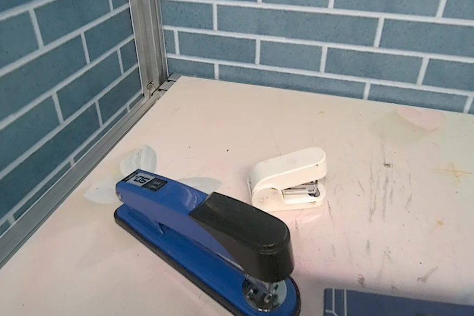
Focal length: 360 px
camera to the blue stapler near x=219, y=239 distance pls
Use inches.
8.4
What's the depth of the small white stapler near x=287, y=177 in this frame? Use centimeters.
28.3
